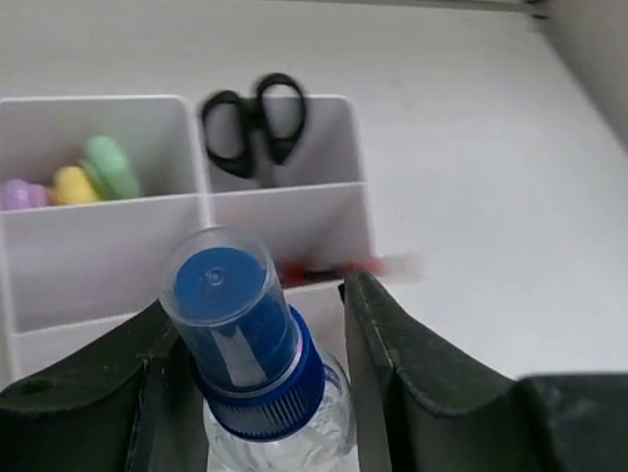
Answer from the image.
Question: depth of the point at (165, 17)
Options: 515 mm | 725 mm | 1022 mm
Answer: 515 mm

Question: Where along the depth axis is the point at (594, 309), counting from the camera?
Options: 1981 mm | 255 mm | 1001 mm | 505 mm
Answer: 505 mm

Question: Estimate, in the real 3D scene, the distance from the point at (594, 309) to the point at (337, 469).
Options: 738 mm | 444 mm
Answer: 444 mm

